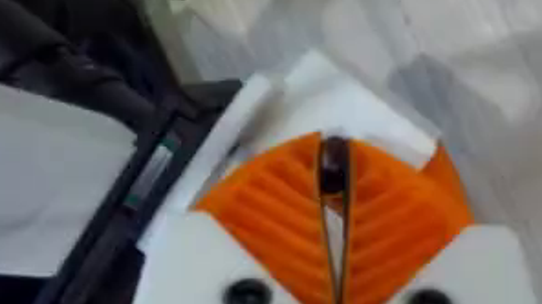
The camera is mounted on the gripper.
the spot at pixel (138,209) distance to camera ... 0.219 m.
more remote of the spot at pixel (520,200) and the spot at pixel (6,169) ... The spot at pixel (520,200).
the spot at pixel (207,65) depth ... 0.422 m.
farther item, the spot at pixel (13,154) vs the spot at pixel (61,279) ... The spot at pixel (61,279).
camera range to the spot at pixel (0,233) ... 0.206 m.
